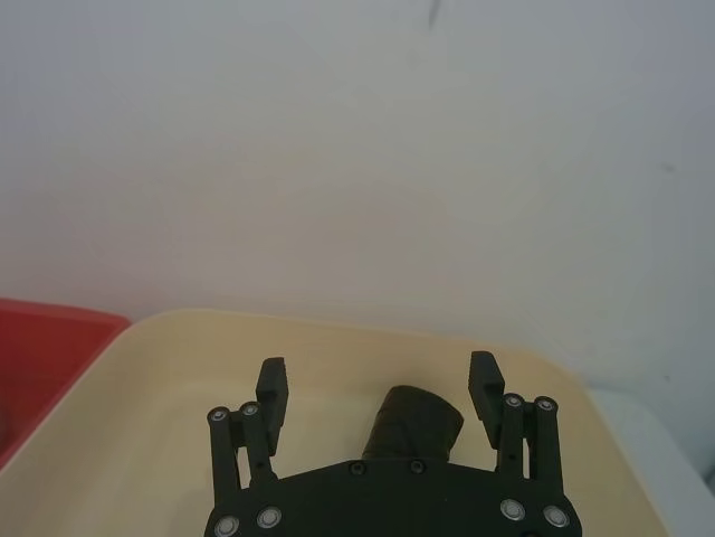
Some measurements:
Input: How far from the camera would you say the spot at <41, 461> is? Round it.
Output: about 24 cm
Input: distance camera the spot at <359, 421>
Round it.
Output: about 39 cm
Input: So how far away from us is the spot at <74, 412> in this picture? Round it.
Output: about 27 cm
